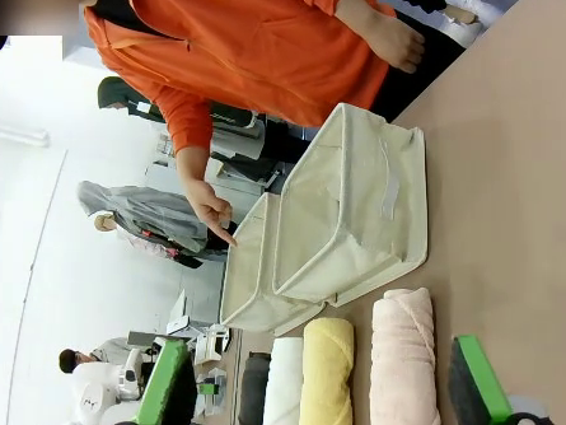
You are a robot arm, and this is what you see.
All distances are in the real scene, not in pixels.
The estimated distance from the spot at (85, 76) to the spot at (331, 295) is 4838 millimeters.
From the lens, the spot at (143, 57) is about 798 millimeters away.
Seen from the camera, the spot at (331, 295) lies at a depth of 757 millimeters.
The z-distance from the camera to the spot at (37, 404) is 3977 millimeters.
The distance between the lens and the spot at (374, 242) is 555 millimeters.
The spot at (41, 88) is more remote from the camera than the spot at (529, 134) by 4274 millimeters.
